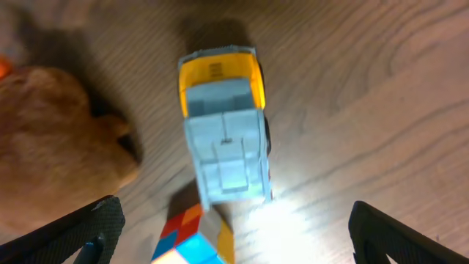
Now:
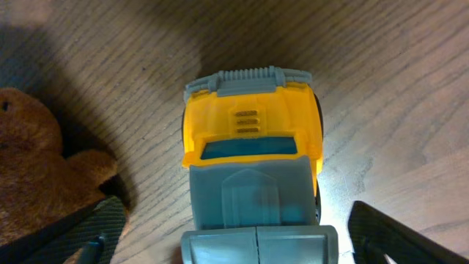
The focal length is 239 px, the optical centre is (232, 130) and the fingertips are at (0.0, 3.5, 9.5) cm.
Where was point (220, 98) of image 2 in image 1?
[201, 59]
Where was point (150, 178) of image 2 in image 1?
[153, 136]
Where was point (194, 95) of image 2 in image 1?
[184, 62]
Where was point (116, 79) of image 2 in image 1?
[129, 63]
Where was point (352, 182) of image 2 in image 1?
[295, 126]
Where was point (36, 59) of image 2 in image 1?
[74, 52]
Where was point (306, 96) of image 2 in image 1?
[249, 57]
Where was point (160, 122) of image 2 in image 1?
[160, 92]
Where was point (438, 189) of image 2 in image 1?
[351, 129]
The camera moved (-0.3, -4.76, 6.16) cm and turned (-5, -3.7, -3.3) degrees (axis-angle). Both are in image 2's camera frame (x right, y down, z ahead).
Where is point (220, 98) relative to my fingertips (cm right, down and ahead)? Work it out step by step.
Match in image 1: (201, 59)
Lens distortion: small
Without the rotation = (201, 59) rotated by (5, 3.7, 3.3) degrees = (221, 35)
Shift in y = 35 - 98 = -63 px
Pixels from centre = 35 - 130 = -95 px
Depth = (focal length * move down - pixels from centre * move ahead) / shift = (239 * (-4.76) - (-95) * 6.16) / (-63) = (-1137.64 - (-585.2)) / (-63) = -552.44 / (-63) = 8.8 cm
Right of the camera = (x - centre x) * depth / focal length = (220 - 232) * 8.8 / 239 = -0.4 cm
Down from the camera = (y - centre y) * depth / focal length = (98 - 130) * 8.8 / 239 = -1.2 cm
Offset = (right, down, depth) - fingertips = (-0.4, -1.2, 8.8) - (0.0, 3.5, 9.5) = (-0.4, -4.7, -0.7) cm
Would the fingertips close on that exact spot? no
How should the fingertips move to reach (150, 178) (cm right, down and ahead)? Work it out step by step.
Match in image 1: (153, 136)
Lens distortion: small
Without the rotation = (153, 136) rotated by (5, 3.7, 3.3) degrees = (170, 111)
Shift in y = 111 - 178 = -67 px
Pixels from centre = 111 - 130 = -19 px
Depth = (focal length * move down - pixels from centre * move ahead) / shift = (239 * (-4.76) - (-19) * 6.16) / (-67) = (-1137.64 - (-117.04)) / (-67) = -1020.6 / (-67) = 15.2 cm
Right of the camera = (x - centre x) * depth / focal length = (150 - 232) * 15.2 / 239 = -5.2 cm
Down from the camera = (y - centre y) * depth / focal length = (178 - 130) * 15.2 / 239 = 3.1 cm
Offset = (right, down, depth) - fingertips = (-5.2, 3.1, 15.2) - (0.0, 3.5, 9.5) = (-5.2, -0.4, 5.7) cm
Would the fingertips close on that exact spot? no
